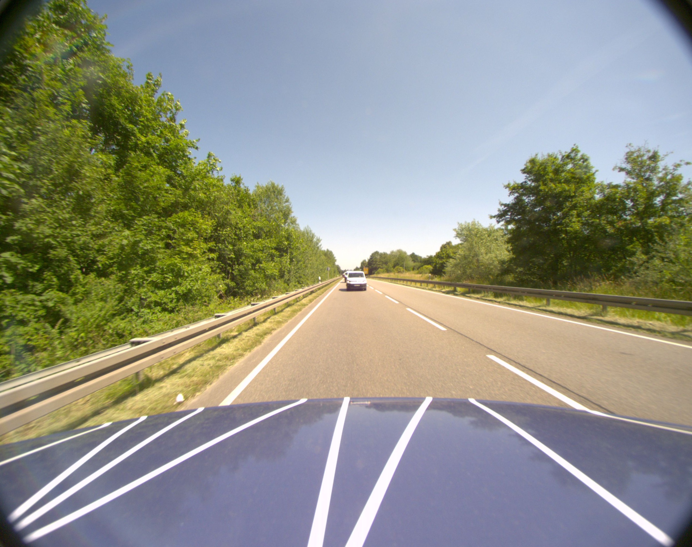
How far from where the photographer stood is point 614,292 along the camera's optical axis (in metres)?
9.73

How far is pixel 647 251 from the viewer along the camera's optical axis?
1061cm

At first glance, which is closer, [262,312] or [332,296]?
[262,312]

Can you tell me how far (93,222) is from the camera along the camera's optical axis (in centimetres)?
648

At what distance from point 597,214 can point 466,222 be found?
427 inches

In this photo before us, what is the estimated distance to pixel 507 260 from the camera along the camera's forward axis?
19.5 m

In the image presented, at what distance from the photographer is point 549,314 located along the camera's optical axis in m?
8.26

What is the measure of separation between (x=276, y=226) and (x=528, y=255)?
19.2 metres

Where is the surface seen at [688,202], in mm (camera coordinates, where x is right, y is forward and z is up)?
(11945, 8504, 2576)

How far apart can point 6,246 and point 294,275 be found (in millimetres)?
17163

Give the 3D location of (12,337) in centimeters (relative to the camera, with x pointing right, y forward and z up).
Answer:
(-532, 386, -98)

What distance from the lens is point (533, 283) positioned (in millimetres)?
15125

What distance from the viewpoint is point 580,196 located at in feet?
43.2

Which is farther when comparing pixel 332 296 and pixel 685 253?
pixel 332 296

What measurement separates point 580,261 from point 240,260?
68.4 ft

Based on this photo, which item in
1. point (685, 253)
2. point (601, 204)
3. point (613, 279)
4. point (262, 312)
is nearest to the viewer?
point (262, 312)

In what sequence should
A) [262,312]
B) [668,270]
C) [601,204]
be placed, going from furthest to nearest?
[601,204]
[668,270]
[262,312]

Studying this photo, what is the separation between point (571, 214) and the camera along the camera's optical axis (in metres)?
12.3

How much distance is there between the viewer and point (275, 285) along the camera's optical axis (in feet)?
55.8

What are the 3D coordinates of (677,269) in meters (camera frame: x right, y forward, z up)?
(12.51, 9.21, 0.27)

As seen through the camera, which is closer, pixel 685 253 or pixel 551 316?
pixel 551 316

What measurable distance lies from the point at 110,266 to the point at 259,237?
40.5ft

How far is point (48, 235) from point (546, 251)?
1995 centimetres
